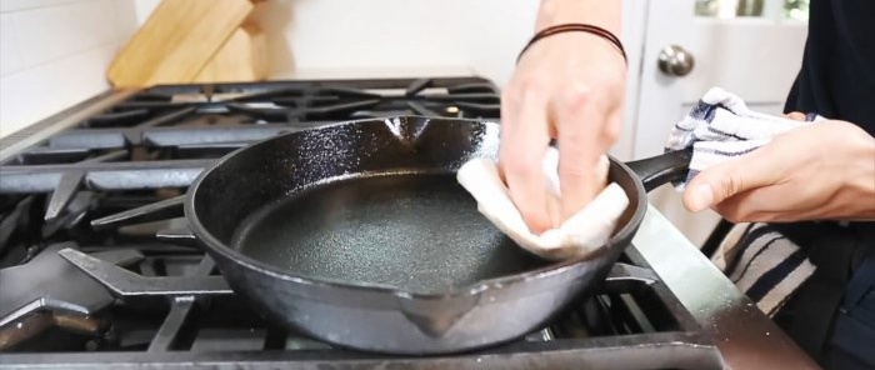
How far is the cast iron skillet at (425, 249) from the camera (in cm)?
46.9
